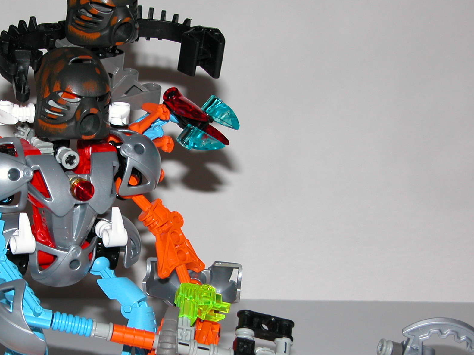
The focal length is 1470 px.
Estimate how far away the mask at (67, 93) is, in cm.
59.0
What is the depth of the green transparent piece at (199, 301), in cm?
58.4
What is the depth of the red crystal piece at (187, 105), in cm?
62.2
